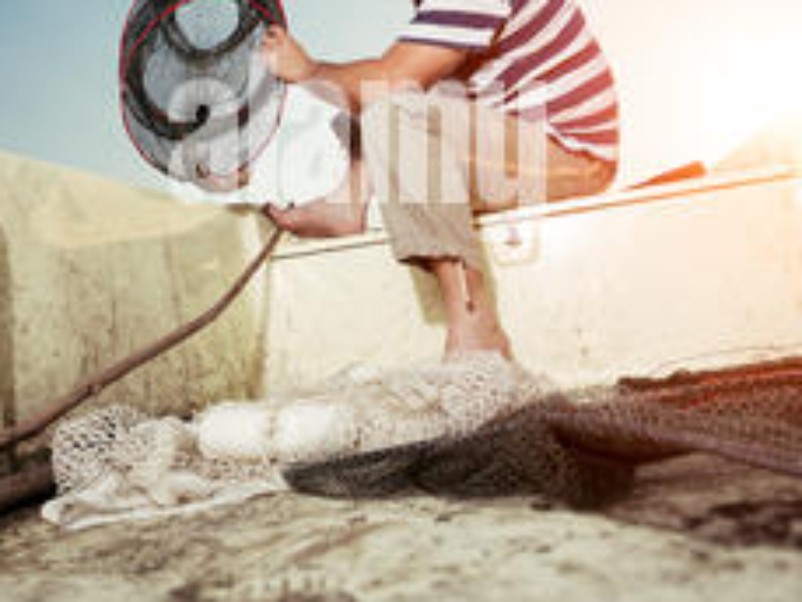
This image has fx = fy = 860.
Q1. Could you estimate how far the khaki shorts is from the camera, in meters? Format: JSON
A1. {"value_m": 1.84}

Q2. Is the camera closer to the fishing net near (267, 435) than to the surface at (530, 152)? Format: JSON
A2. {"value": true}

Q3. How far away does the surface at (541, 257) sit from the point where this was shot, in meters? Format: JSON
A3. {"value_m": 1.99}

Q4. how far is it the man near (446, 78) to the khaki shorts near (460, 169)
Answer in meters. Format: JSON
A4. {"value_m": 0.24}

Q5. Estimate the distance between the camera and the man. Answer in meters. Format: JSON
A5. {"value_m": 1.97}

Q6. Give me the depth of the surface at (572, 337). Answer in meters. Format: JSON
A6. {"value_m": 1.98}

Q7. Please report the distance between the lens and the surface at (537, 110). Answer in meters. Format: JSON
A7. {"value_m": 1.95}

